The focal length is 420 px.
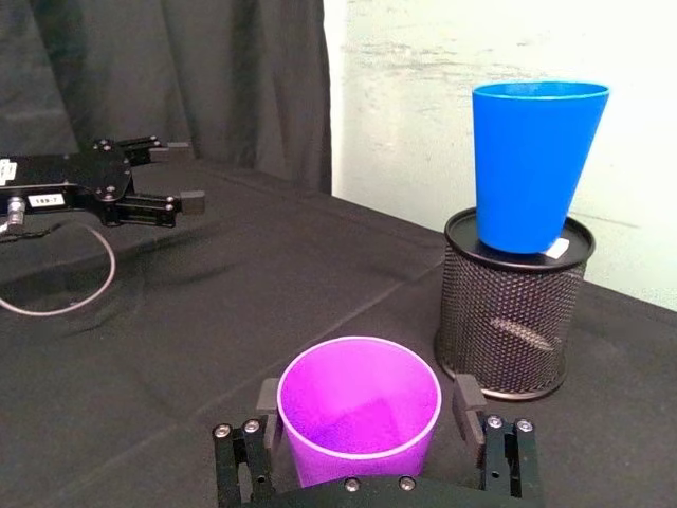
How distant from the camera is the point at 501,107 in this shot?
19.0cm

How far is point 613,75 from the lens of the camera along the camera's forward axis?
556mm

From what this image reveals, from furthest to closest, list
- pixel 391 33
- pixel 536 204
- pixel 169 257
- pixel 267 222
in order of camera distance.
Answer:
pixel 391 33
pixel 267 222
pixel 169 257
pixel 536 204

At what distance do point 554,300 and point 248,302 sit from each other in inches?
9.66

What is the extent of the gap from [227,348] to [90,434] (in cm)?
10.1

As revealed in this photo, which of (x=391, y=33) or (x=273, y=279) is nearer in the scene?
(x=273, y=279)

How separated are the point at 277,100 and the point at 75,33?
1.194 feet

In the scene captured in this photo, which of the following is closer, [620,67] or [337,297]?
[337,297]

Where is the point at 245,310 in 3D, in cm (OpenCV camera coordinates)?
(-7.9, 4.8, 35.8)

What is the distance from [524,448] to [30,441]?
26.8cm

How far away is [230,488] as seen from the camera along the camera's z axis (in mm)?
120

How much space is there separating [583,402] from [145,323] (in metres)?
0.325

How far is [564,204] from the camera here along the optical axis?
0.697 feet

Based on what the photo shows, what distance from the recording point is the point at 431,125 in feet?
2.579

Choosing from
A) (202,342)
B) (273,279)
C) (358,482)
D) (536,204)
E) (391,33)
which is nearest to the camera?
(358,482)

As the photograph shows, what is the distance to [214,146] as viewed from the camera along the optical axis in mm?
846

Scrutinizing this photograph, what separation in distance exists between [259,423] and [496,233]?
158 millimetres

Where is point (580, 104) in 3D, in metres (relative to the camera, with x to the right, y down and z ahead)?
(0.105, -0.065, 0.179)

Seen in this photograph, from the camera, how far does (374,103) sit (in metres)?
0.865

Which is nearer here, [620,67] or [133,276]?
[133,276]

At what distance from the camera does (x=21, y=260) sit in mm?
441

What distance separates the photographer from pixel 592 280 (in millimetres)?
666

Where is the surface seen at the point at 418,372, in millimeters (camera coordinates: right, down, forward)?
(31, 44, 158)
